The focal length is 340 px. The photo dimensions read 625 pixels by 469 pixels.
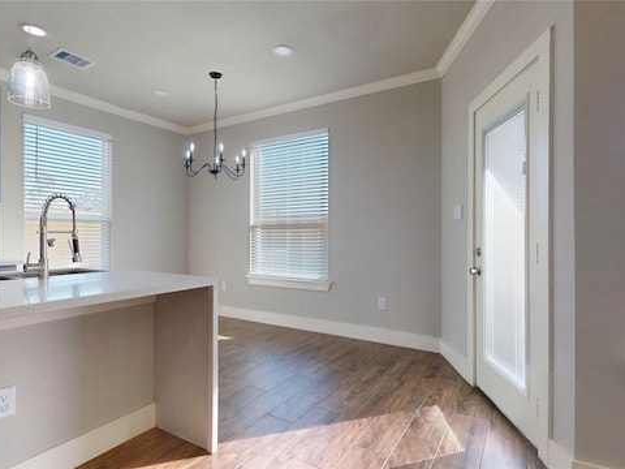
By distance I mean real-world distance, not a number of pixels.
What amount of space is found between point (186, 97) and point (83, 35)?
1292mm

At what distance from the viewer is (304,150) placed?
4.16 m

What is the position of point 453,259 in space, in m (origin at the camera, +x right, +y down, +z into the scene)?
(1.24, 0.22, 2.96)

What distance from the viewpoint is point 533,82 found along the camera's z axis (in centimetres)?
180

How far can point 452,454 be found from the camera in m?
1.76

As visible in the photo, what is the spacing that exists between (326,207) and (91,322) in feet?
8.83

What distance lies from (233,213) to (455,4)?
11.2 ft

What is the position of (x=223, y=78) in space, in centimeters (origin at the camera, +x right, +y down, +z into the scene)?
(-92, -160, 353)

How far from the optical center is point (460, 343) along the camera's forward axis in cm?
281

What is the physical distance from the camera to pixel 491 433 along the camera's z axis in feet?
6.36

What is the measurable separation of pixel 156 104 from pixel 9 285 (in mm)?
3409

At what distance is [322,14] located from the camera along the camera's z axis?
2493 mm

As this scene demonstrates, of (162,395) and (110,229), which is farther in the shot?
(110,229)

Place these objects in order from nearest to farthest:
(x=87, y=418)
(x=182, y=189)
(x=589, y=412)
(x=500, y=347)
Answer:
(x=589, y=412) < (x=87, y=418) < (x=500, y=347) < (x=182, y=189)

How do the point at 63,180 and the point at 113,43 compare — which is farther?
the point at 63,180

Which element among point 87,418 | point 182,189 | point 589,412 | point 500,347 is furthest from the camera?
point 182,189

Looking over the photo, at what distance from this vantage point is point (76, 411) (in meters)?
1.68

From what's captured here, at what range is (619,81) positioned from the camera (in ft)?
4.64

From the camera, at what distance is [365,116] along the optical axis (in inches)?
147

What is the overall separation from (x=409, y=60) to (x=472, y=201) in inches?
59.1

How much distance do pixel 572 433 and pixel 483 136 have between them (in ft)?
6.11

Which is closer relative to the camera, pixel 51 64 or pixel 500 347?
pixel 500 347

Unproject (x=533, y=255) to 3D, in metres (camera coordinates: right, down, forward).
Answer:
(1.18, 0.11, 1.80)
